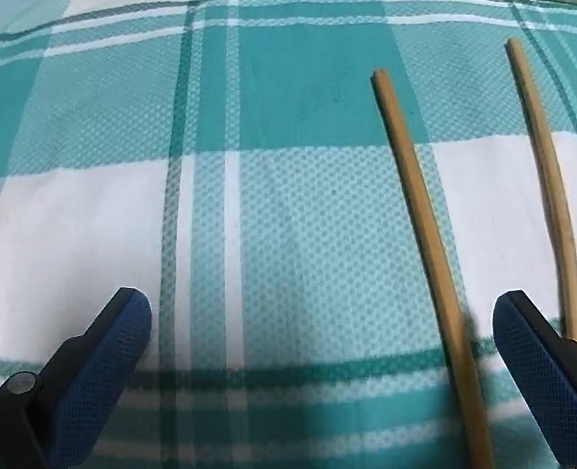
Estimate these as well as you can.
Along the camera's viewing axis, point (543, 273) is 12.9cm out.
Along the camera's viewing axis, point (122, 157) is 15.1cm out.
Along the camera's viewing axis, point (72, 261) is 13.5cm out.
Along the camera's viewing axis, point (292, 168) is 14.8cm out.
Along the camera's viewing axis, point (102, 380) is 8.9cm out.
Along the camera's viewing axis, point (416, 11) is 18.2cm out.
